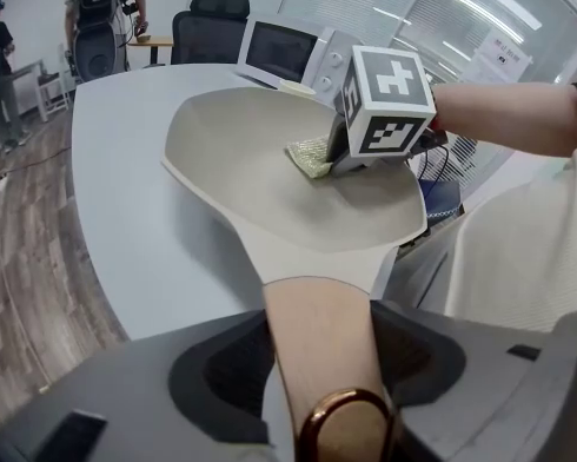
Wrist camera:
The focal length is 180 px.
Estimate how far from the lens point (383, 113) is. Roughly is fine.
Approximately 10 centimeters

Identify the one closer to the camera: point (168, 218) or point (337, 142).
Point (168, 218)

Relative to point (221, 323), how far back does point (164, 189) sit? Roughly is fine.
Approximately 13 centimeters

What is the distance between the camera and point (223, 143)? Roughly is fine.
Approximately 22 centimeters

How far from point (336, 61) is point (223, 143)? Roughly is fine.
Approximately 43 centimeters

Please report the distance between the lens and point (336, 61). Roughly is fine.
Approximately 36 centimeters

